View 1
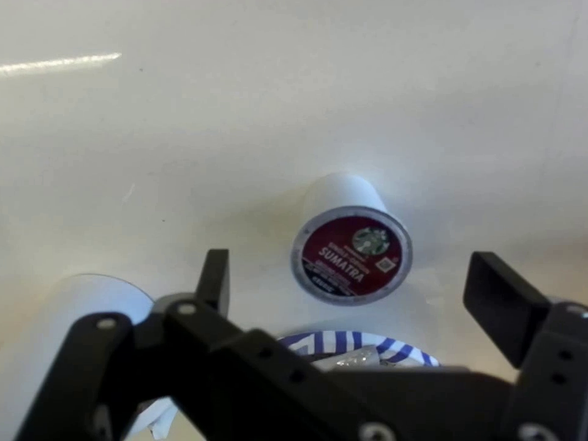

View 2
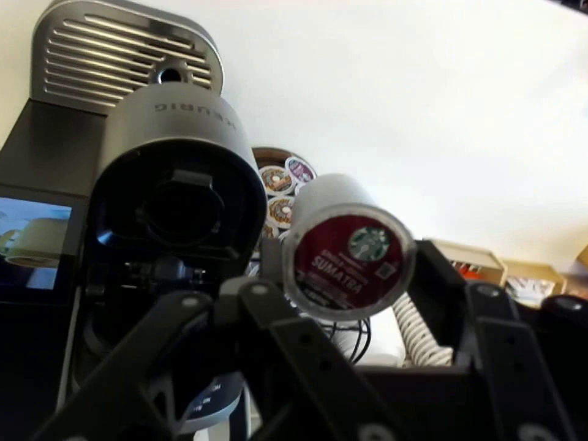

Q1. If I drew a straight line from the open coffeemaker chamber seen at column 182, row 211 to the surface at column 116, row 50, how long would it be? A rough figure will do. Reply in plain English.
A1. They're about 254mm apart.

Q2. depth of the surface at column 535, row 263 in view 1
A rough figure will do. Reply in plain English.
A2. Depth: 241mm.

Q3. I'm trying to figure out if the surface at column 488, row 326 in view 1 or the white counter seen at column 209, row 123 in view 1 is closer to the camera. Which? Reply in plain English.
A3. Closer: the surface at column 488, row 326 in view 1

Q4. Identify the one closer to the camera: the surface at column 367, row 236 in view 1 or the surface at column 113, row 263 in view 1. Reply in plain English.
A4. The surface at column 367, row 236 in view 1 is in front.

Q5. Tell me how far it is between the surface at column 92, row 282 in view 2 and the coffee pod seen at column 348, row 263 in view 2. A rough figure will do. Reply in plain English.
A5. Best guess: 212mm.

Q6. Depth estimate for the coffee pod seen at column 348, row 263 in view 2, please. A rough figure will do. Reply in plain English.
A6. Roughly 154mm from the viewpoint.

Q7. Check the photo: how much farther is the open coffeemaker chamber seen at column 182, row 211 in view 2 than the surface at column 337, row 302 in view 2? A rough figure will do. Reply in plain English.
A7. Estimated 146mm.

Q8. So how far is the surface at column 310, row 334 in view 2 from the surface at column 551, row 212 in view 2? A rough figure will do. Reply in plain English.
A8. Approximately 898mm.

